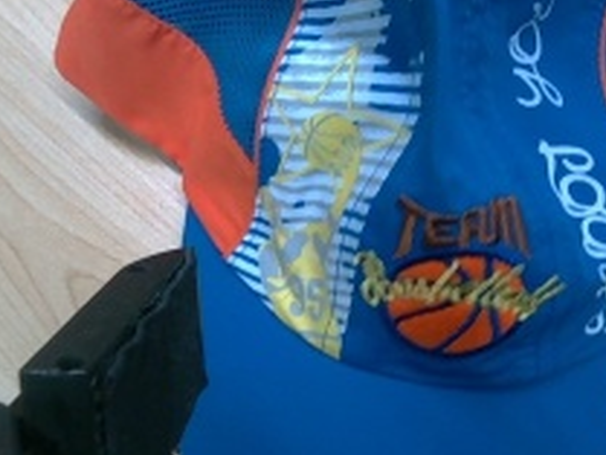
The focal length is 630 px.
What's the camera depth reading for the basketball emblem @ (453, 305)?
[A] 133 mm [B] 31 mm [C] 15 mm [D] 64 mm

A

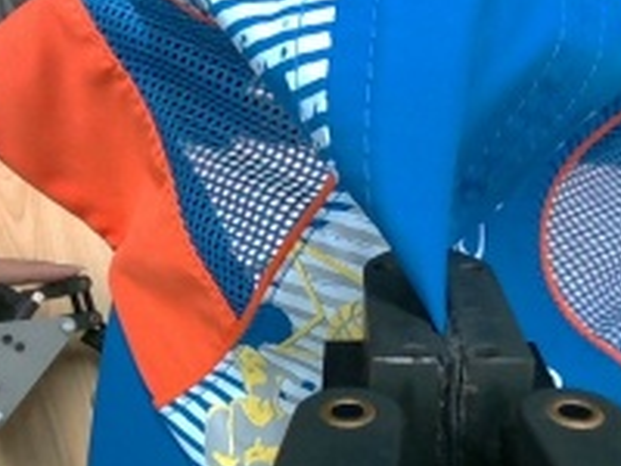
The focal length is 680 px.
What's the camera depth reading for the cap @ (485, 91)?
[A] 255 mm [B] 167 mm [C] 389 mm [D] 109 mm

D

